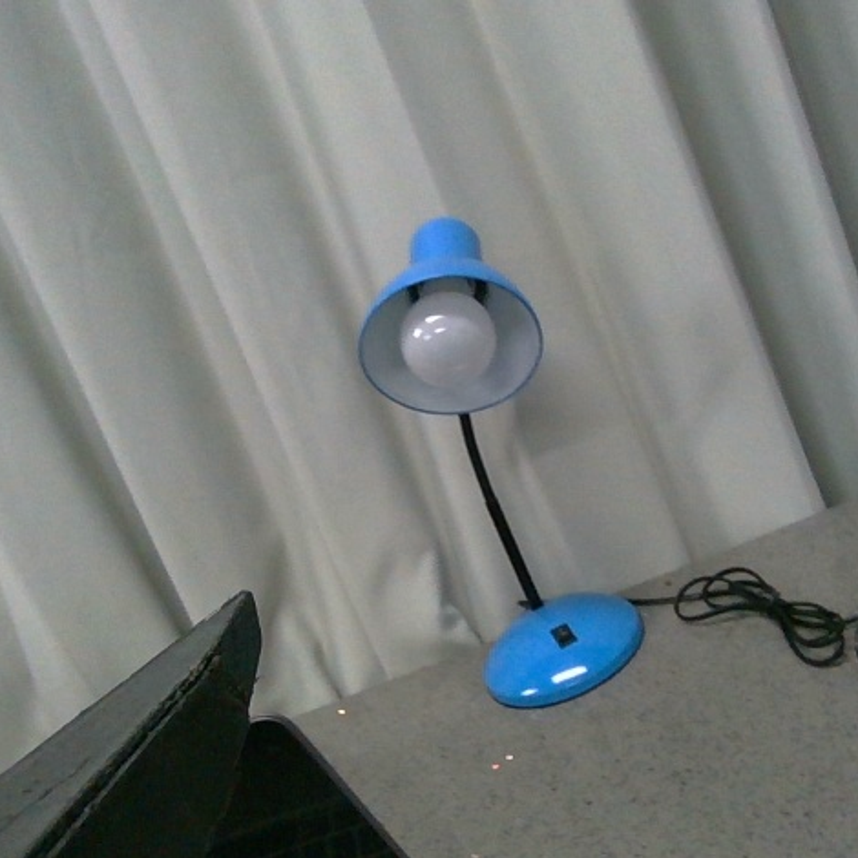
the blue desk lamp at <451, 336> left-right relation to gripper: left
